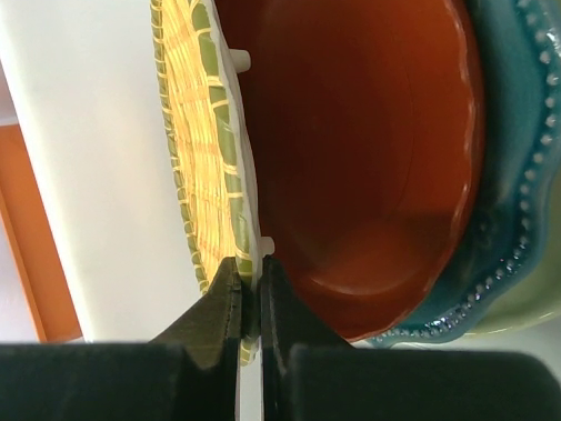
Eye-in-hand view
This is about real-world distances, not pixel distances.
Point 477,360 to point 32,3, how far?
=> 0.31 m
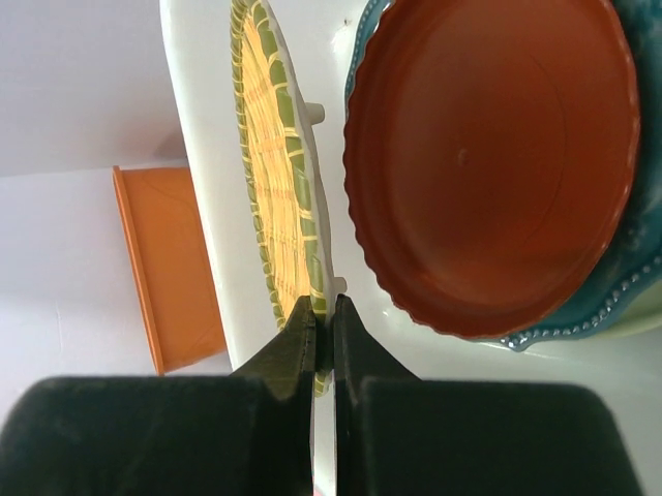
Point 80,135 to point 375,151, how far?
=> 0.63 m
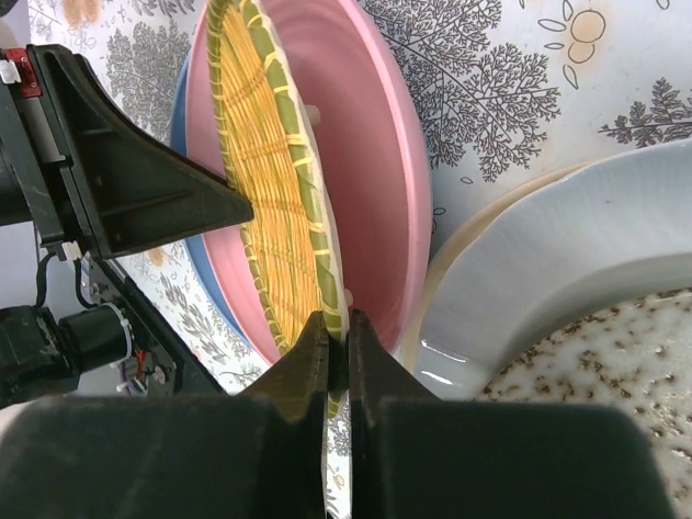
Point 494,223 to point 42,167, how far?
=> 0.19 m
